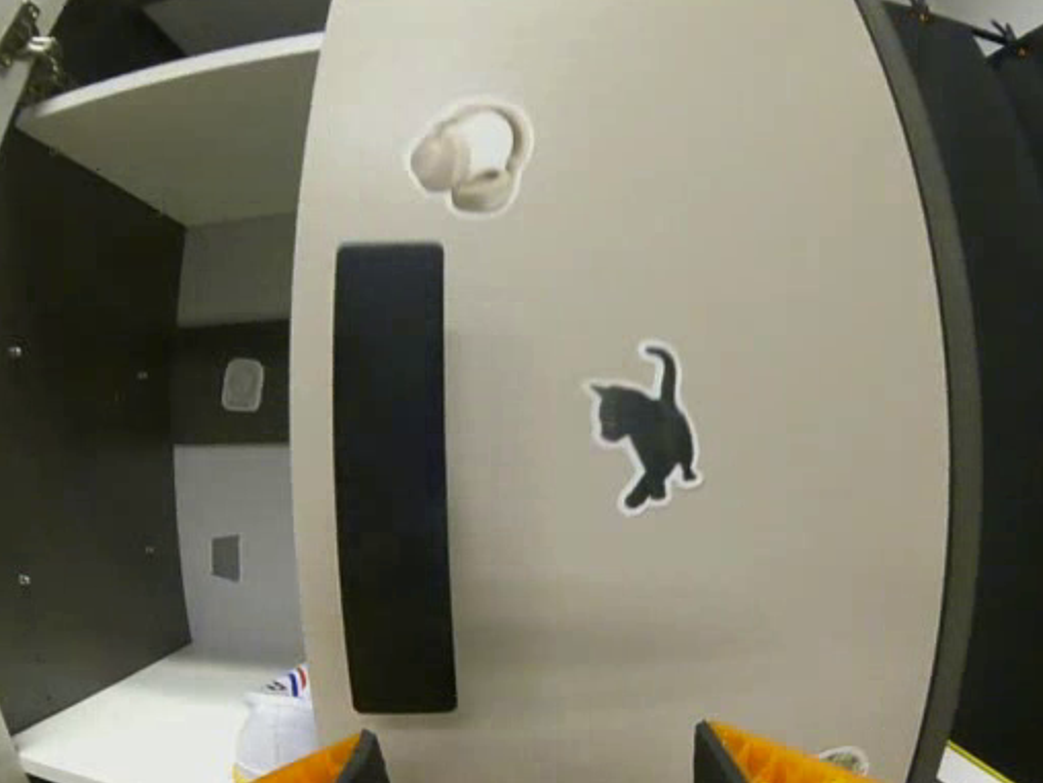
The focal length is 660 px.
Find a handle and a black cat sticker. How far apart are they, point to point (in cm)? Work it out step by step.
Handle: at (395, 479), depth ≈ 16.0 cm
Black cat sticker: at (645, 426), depth ≈ 20.8 cm
Gap in the image plane ≈ 7.2 cm
Depth gap = 20.8 − 16.0 = 4.8 cm
Distance = √(gap in the image plane² + depth gap²) = √(7.2² + 4.8²) = 8.7 cm
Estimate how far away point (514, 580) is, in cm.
20.1
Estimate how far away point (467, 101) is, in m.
0.210
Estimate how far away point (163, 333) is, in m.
0.595
